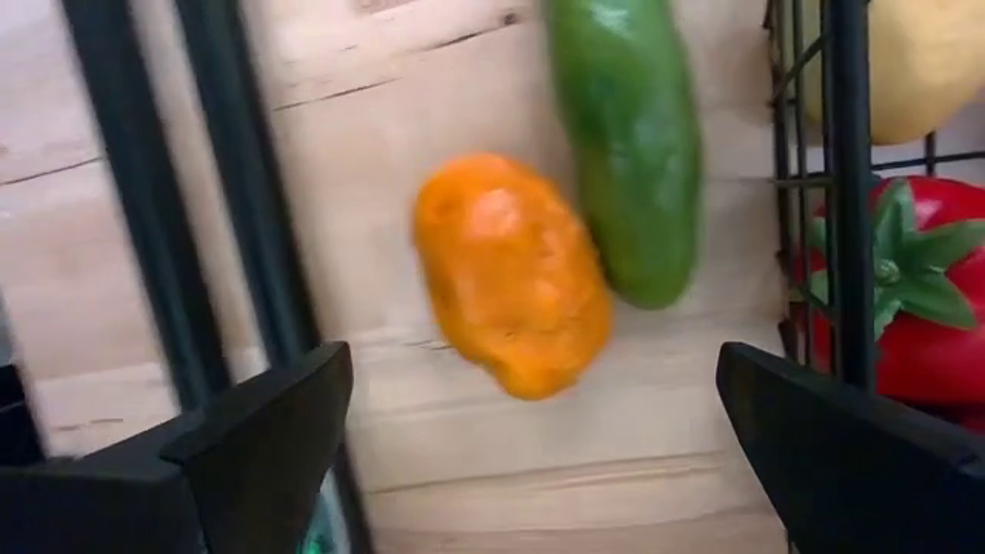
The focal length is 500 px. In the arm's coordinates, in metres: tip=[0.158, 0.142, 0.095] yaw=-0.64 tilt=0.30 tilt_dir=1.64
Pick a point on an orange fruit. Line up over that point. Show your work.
Orange fruit: at (513, 276)
Where the gripper would land: (560, 321)
Gap right in the picture ≈ -0.016 m
Gap up in the picture ≈ 0.014 m
Picture right, in the arm's axes = (cos(yaw), sin(yaw)) = (cos(-0.64), sin(-0.64)) = (0.802, -0.597)
Picture up, in the arm's axes = (-sin(yaw), cos(yaw)) = (0.597, 0.802)
Move = gap right · picture right + gap up · picture up = -0.016 · (0.802, -0.597) + 0.014 · (0.597, 0.802) = (-0.004, 0.021) m
New position = tip + move = (0.158, 0.142) + (-0.004, 0.021) = (0.154, 0.163) m
Distance to move = √((-0.004)² + 0.021²) = 0.021 m
Lined up before moving (within 0.02 m)? 0.021 ≥ 0.02, so no
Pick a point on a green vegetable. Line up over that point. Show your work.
Green vegetable: at (627, 146)
Where the gripper would land: (560, 321)
Gap right in the picture ≈ 0.020 m
Gap up in the picture ≈ 0.056 m
Picture right, in the arm's axes = (cos(yaw), sin(yaw)) = (cos(-0.64), sin(-0.64)) = (0.802, -0.597)
Picture up, in the arm's axes = (-sin(yaw), cos(yaw)) = (0.597, 0.802)
Move = gap right · picture right + gap up · picture up = 0.020 · (0.802, -0.597) + 0.056 · (0.597, 0.802) = (0.049, 0.033) m
New position = tip + move = (0.158, 0.142) + (0.049, 0.033) = (0.207, 0.175) m
Distance to move = √(0.049² + 0.033²) = 0.059 m
Lined up before moving (within 0.02 m)? 0.059 ≥ 0.02, so no
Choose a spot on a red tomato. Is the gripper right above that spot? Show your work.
Red tomato: at (924, 308)
Where the gripper would land: (560, 321)
Gap right in the picture ≈ 0.105 m
Gap up in the picture ≈ 0.007 m
Picture right, in the arm's axes = (cos(yaw), sin(yaw)) = (cos(-0.64), sin(-0.64)) = (0.802, -0.597)
Picture up, in the arm's axes = (-sin(yaw), cos(yaw)) = (0.597, 0.802)
Move = gap right · picture right + gap up · picture up = 0.105 · (0.802, -0.597) + 0.007 · (0.597, 0.802) = (0.088, -0.057) m
New position = tip + move = (0.158, 0.142) + (0.088, -0.057) = (0.246, 0.085) m
Distance to move = √(0.088² + (-0.057)²) = 0.105 m
Lined up (within 0.02 m)? 0.105 ≥ 0.02, so no
